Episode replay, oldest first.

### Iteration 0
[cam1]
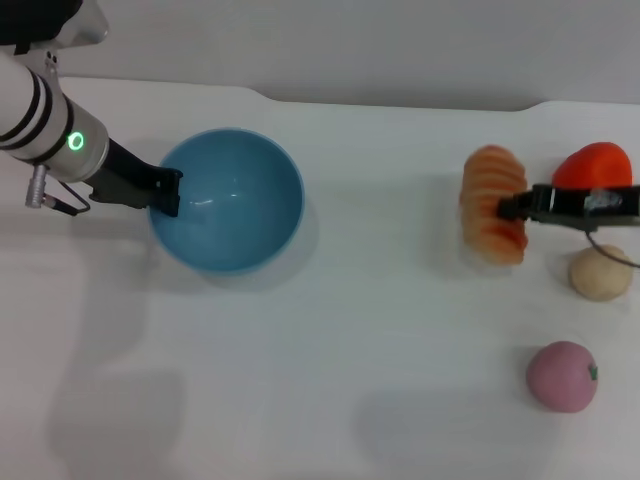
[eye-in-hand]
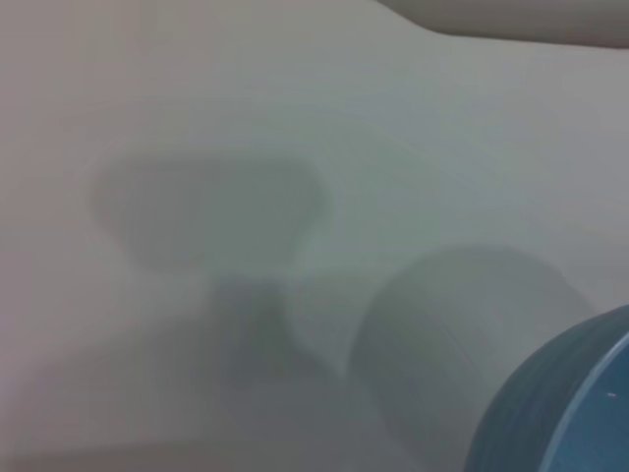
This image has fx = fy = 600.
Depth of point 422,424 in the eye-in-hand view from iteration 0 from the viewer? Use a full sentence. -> The scene depth at point 422,424 in the eye-in-hand view from iteration 0 is 10.4 inches.
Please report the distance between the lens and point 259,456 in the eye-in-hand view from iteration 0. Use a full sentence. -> The scene depth at point 259,456 in the eye-in-hand view from iteration 0 is 9.6 inches.

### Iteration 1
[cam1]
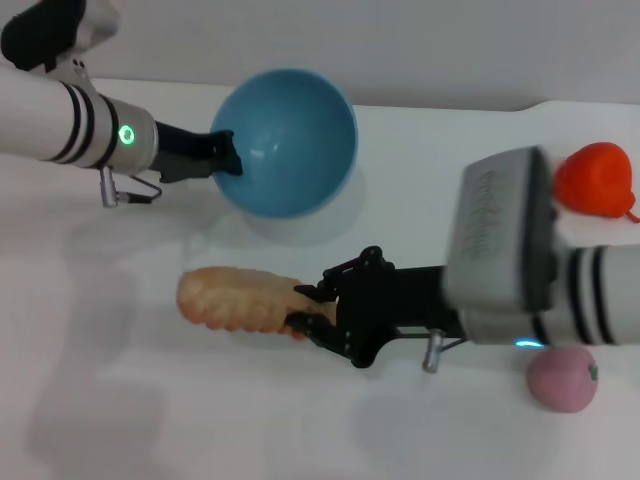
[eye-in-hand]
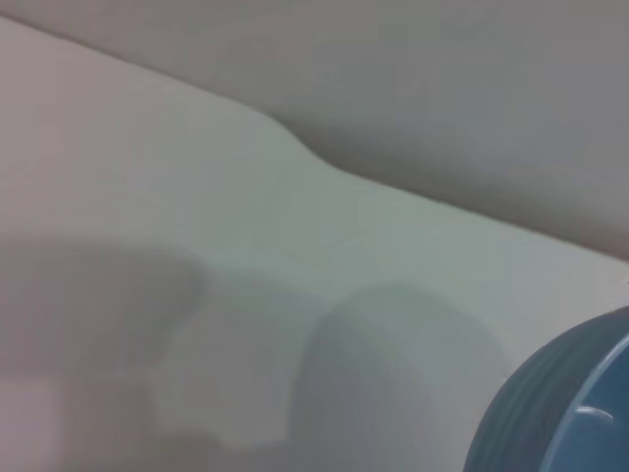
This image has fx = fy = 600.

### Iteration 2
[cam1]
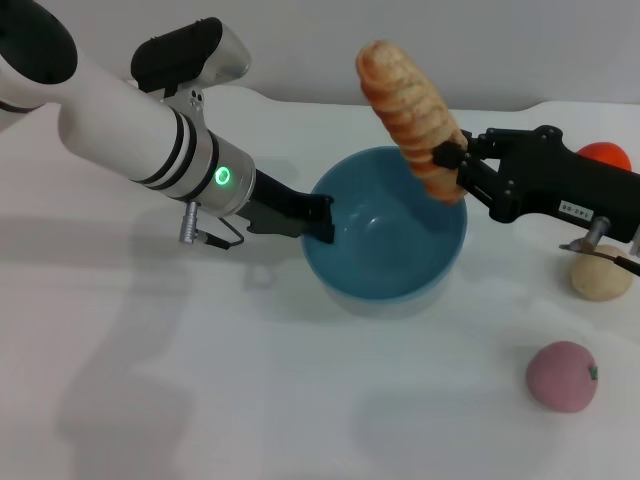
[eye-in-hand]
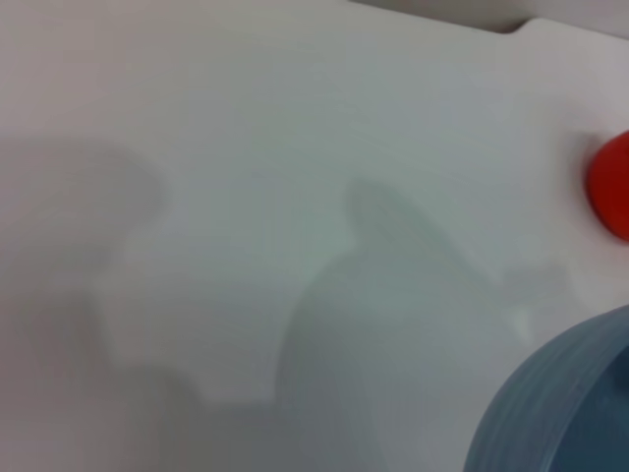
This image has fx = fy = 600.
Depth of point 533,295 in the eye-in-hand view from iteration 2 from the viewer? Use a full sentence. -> From the lens, point 533,295 in the eye-in-hand view from iteration 2 is about 13.4 inches away.
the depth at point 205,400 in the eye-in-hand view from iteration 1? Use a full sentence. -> The range from the camera to point 205,400 in the eye-in-hand view from iteration 1 is 9.6 inches.
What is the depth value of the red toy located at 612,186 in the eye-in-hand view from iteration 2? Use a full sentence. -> Looking through the camera, the red toy located at 612,186 in the eye-in-hand view from iteration 2 is about 15.3 inches away.
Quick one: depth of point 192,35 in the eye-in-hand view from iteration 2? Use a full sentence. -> From the lens, point 192,35 in the eye-in-hand view from iteration 2 is about 11.3 inches away.
